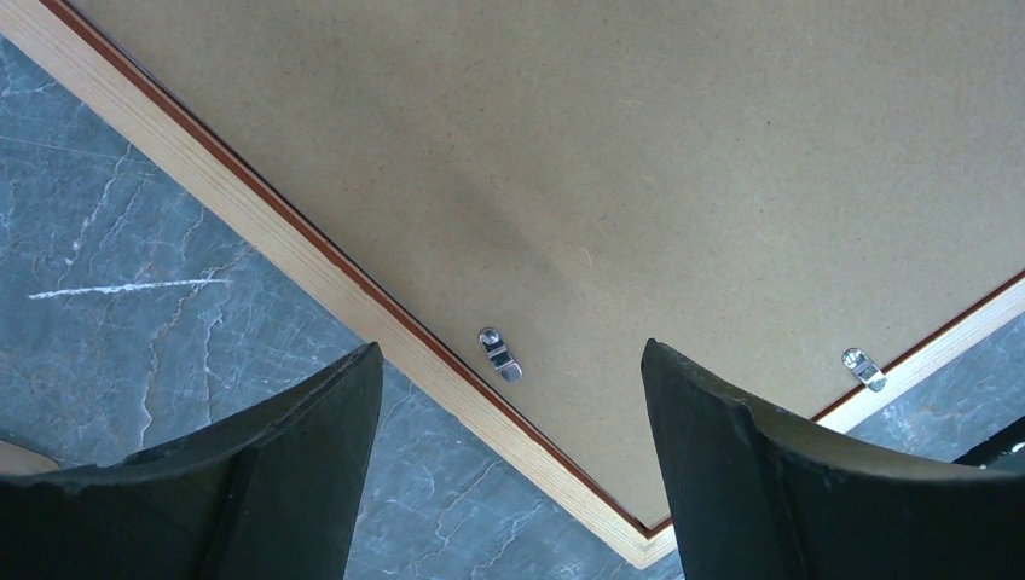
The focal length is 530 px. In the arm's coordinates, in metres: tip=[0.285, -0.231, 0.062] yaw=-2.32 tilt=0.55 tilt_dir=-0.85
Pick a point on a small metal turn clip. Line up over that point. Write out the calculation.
Small metal turn clip: at (496, 351)
Going straight down, the gripper lands at: (508, 305)
Gap right in the picture ≈ -0.006 m
Gap up in the picture ≈ -0.017 m
Picture right, in the arm's axes = (cos(yaw), sin(yaw)) = (cos(-2.32), sin(-2.32)) = (-0.681, -0.732)
Picture up, in the arm's axes = (-sin(yaw), cos(yaw)) = (0.732, -0.681)
Move = gap right * picture right + gap up * picture up = -0.006 * (-0.681, -0.732) + (-0.017) * (0.732, -0.681) = (-0.008, 0.016) m
Target = tip + move = (0.285, -0.231) + (-0.008, 0.016) = (0.277, -0.215) m
Distance to move = sqrt((-0.008)^2 + 0.016^2) = 0.018 m
Lined up before the move (within 0.02 m)? 0.018 < 0.02, so yes
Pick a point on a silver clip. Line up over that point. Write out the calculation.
Silver clip: at (866, 371)
Going straight down, the gripper lands at: (508, 305)
Gap right in the picture ≈ 0.144 m
Gap up in the picture ≈ -0.033 m
Picture right, in the arm's axes = (cos(yaw), sin(yaw)) = (cos(-2.32), sin(-2.32)) = (-0.681, -0.732)
Picture up, in the arm's axes = (-sin(yaw), cos(yaw)) = (0.732, -0.681)
Move = gap right * picture right + gap up * picture up = 0.144 * (-0.681, -0.732) + (-0.033) * (0.732, -0.681) = (-0.122, -0.083) m
Target = tip + move = (0.285, -0.231) + (-0.122, -0.083) = (0.163, -0.314) m
Distance to move = sqrt((-0.122)^2 + (-0.083)^2) = 0.148 m
Lined up before the move (within 0.02 m)? 0.148 >= 0.02, so no
